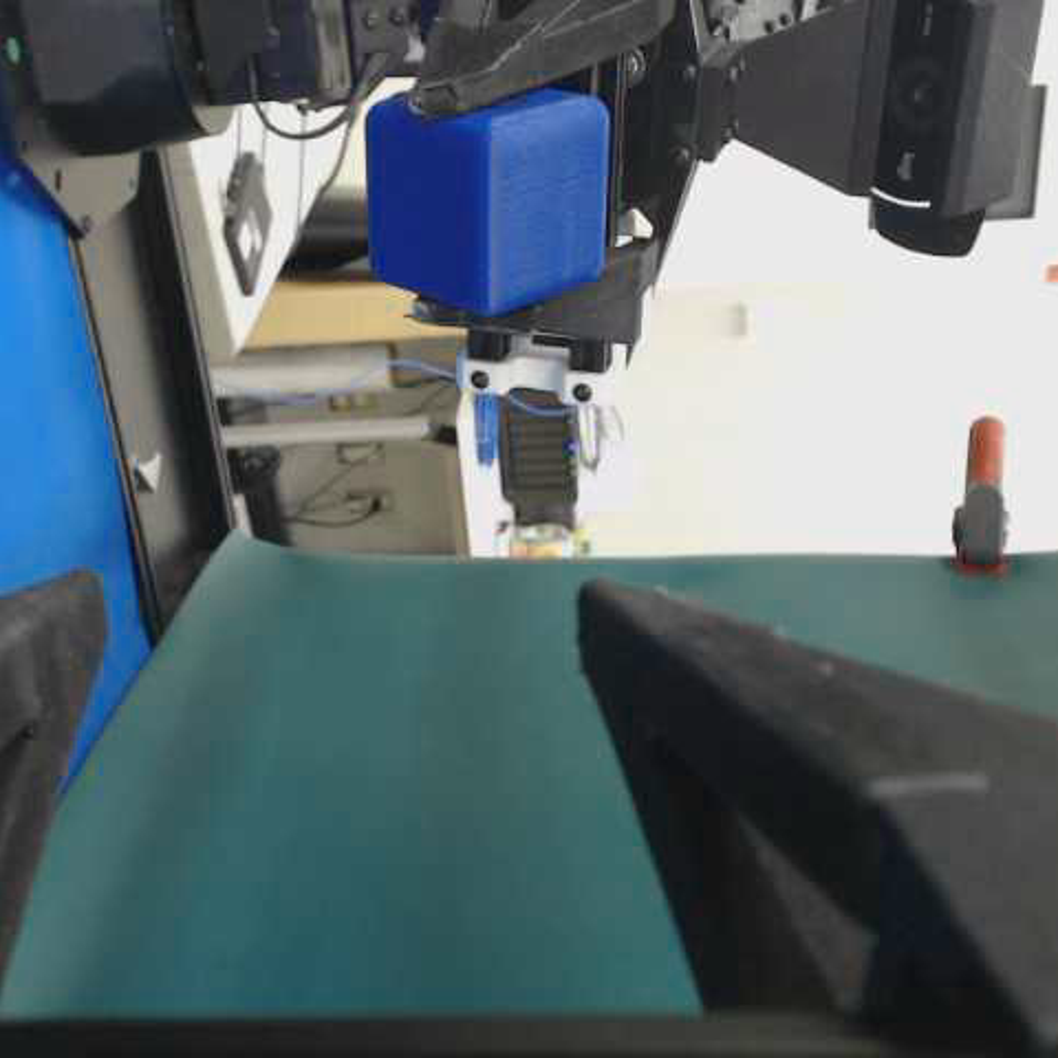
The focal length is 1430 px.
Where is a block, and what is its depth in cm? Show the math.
Pixel: (490, 199)
Opposite edges: (370, 210), (608, 198)
Apparent size = sqrt((608 - 370)^2 + (210 - 198)^2) = 238 px
Real size ≈ 5.3 cm
Depth = focal length * real size / apparent size = 1430 * 5.3 / 238 = 31.8 cm
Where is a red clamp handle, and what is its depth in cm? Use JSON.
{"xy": [988, 494], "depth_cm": 94.5}
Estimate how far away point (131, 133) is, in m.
0.732
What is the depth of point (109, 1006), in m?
0.637
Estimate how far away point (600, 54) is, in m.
0.326
